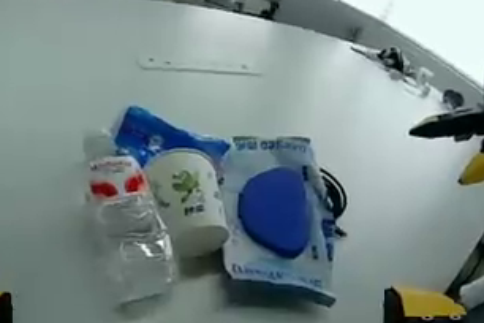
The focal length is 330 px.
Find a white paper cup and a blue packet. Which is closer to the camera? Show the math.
White paper cup: at (182, 174), depth ≈ 28.8 cm
Blue packet: at (144, 135), depth ≈ 38.9 cm
Compare the depths: 28.8 < 38.9
Closer to the camera: white paper cup
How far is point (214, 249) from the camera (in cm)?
28.9
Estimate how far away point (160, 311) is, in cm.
23.8
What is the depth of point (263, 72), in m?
0.76
